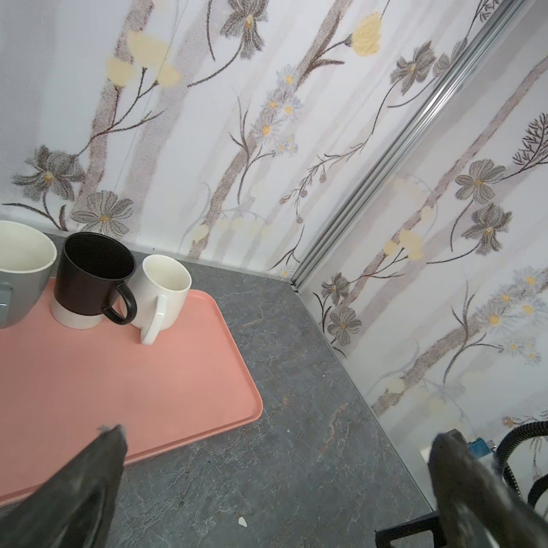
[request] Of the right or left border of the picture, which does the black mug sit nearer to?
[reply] left
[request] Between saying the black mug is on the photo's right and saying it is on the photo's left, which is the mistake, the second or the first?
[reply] the first
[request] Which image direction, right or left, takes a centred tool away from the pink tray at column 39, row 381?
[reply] right
